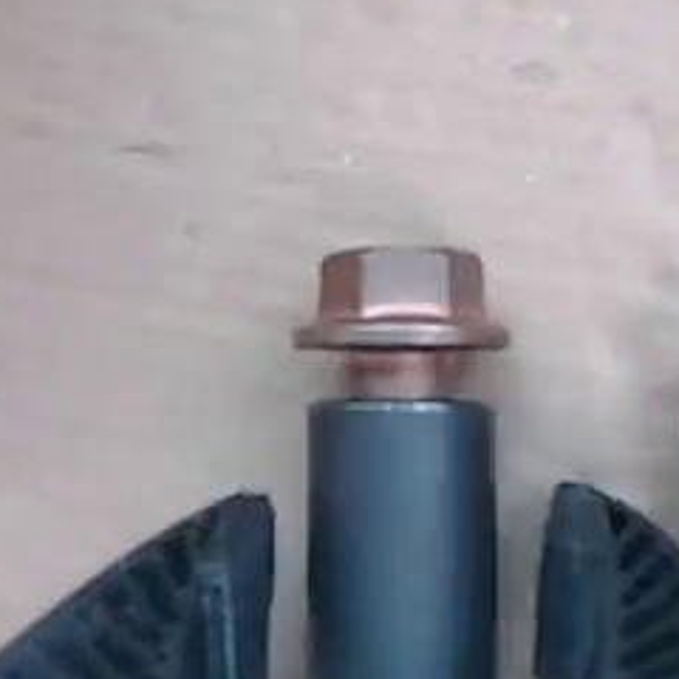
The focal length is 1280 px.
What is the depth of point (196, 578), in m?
0.110
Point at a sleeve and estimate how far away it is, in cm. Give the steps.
Location: (400, 626)
Edge pixels: (309, 599), (496, 599)
Size in the image = 496 - 309 = 187 px
Real size: about 1.9 cm
Depth = focal length * real size / size in the image = 1280 * 1.9 / 187 = 13.0 cm
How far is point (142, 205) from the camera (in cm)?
15.8
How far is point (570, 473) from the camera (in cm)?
14.5
